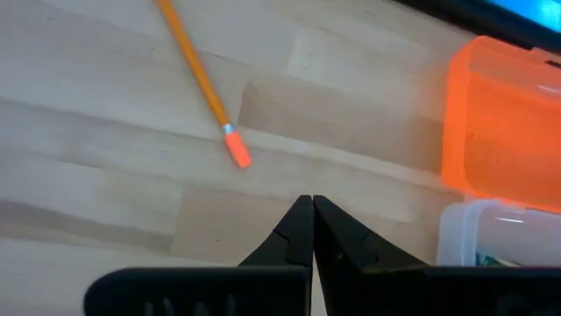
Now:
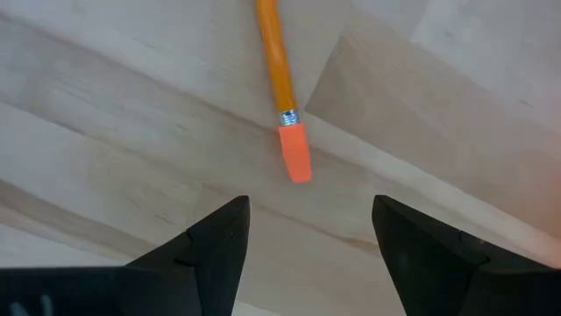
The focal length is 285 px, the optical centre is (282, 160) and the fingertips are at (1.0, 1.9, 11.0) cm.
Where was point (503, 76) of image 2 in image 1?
[348, 83]
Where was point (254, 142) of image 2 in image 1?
[211, 150]
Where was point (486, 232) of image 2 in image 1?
[374, 175]
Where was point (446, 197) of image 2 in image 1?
[341, 158]
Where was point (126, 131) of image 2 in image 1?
[130, 160]
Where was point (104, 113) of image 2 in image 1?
[115, 153]
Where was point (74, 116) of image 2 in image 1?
[95, 158]
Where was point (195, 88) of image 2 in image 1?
[169, 126]
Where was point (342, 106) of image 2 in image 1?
[260, 120]
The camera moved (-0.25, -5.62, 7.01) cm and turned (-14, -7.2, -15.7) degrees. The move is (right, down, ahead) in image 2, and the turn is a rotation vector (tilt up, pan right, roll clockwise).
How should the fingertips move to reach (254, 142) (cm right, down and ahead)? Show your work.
Same point in image 1: (211, 150)
Lens distortion: small
With the camera's turn undone = (211, 150) rotated by (14, 7.2, 15.7) degrees = (261, 65)
Disparity in y = 65 − 142 = -77 px
Pixels from centre = 65 − 160 = -95 px
Depth = (focal length × move down − pixels from centre × move ahead) ÷ disparity = (285 × (-5.62) − (-95) × 7.01) ÷ (-77) = (-1601.7 − (-665.95)) ÷ (-77) = -935.75 ÷ (-77) = 12.2 cm
Right of the camera = (x − centre x) × depth ÷ focal length = (254 − 282) × 12.2 ÷ 285 = -1.2 cm
Down from the camera = (y − centre y) × depth ÷ focal length = (142 − 160) × 12.2 ÷ 285 = -0.8 cm
Offset = (right, down, depth) − fingertips = (-1.2, -0.8, 12.2) − (1.0, 1.9, 11.0) = (-2.2, -2.7, 1.2) cm
Between the fingers? no
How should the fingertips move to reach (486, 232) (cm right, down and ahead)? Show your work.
Same point in image 1: (374, 175)
Lens distortion: small
With the camera's turn undone = (374, 175) rotated by (14, 7.2, 15.7) degrees = (418, 136)
Disparity in y = 136 − 232 = -96 px
Pixels from centre = 136 − 160 = -24 px
Depth = (focal length × move down − pixels from centre × move ahead) ÷ disparity = (285 × (-5.62) − (-24) × 7.01) ÷ (-96) = (-1601.7 − (-168.24)) ÷ (-96) = -1433.46 ÷ (-96) = 14.9 cm
Right of the camera = (x − centre x) × depth ÷ focal length = (486 − 282) × 14.9 ÷ 285 = 10.7 cm
Down from the camera = (y − centre y) × depth ÷ focal length = (232 − 160) × 14.9 ÷ 285 = 3.8 cm
Offset = (right, down, depth) − fingertips = (10.7, 3.8, 14.9) − (1.0, 1.9, 11.0) = (9.7, 1.9, 3.9) cm
Between the fingers? no
